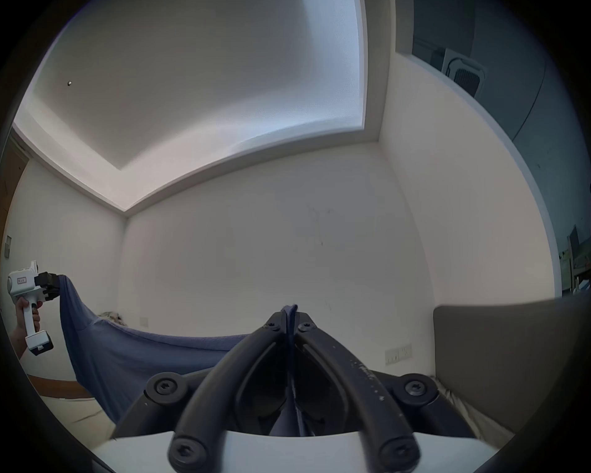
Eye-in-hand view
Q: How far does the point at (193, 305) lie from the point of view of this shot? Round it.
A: ~117 cm
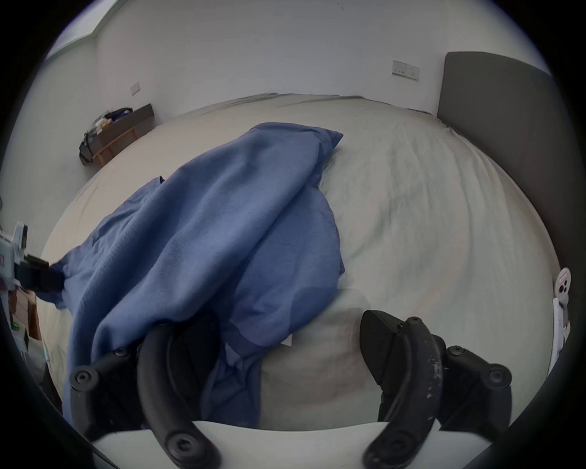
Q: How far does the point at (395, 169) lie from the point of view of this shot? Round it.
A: ~21 cm
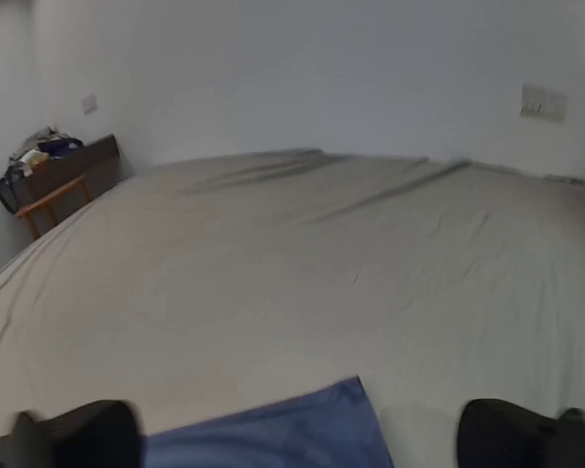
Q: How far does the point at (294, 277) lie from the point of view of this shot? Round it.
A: ~43 cm
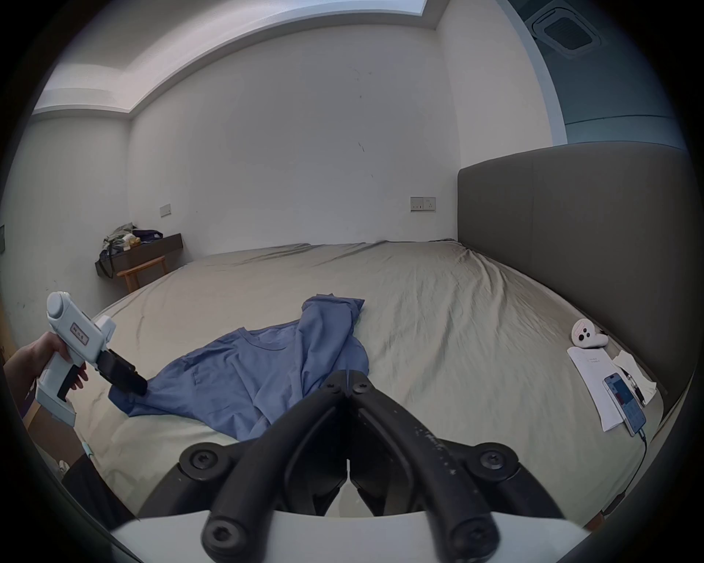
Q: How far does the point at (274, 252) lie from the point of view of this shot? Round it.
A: ~125 cm
